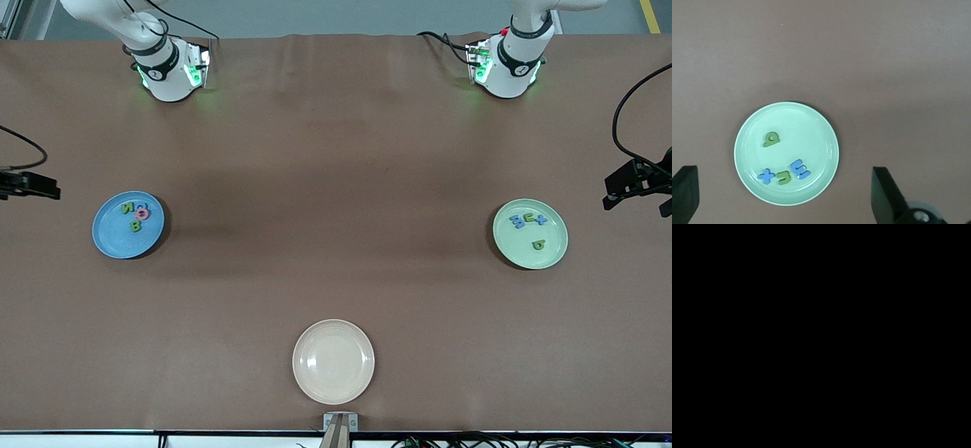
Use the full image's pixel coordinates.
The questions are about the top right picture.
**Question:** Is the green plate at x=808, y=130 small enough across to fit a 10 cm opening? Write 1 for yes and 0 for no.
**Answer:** 0

